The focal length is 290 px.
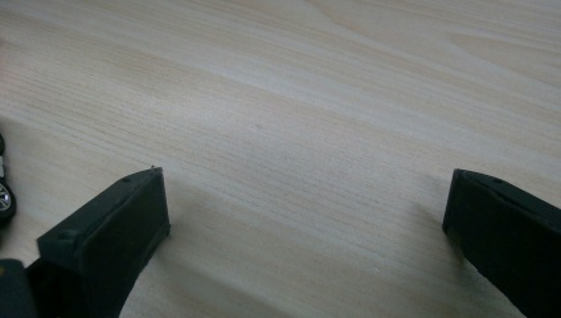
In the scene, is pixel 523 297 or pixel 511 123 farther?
pixel 511 123

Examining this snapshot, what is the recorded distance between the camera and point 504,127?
0.116m

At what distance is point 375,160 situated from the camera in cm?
11.0

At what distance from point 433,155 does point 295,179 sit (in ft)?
0.178

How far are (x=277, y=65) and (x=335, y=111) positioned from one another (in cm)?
3.6

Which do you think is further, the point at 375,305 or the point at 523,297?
the point at 375,305

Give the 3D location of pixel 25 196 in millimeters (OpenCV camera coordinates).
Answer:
(-91, 14, 102)

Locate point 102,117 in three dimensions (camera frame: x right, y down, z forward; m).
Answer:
(-0.073, -0.017, 0.118)

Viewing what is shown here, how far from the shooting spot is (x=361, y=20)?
0.478 feet

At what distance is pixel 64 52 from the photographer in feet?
0.445

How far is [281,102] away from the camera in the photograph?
12.2cm

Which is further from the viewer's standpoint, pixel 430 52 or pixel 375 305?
pixel 430 52

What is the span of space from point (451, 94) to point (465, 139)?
0.023 meters

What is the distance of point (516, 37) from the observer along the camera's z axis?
14.0 cm

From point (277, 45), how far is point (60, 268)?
0.393 ft

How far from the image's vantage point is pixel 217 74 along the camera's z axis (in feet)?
0.423

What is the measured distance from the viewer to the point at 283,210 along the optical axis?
0.101m
